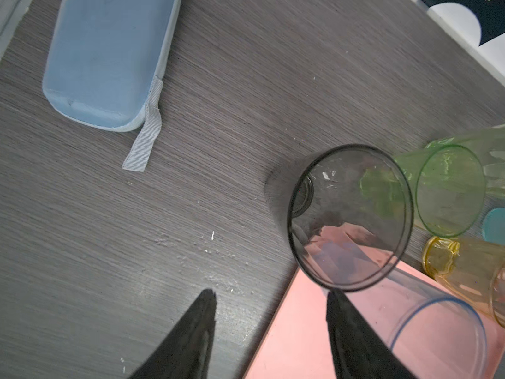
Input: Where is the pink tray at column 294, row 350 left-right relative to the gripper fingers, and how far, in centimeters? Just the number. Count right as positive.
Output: 3.4
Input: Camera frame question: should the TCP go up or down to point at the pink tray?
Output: down
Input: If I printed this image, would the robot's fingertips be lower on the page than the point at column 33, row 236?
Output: yes
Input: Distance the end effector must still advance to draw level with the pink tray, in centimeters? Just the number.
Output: 9.1
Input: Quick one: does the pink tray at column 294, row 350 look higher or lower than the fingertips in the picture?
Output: lower
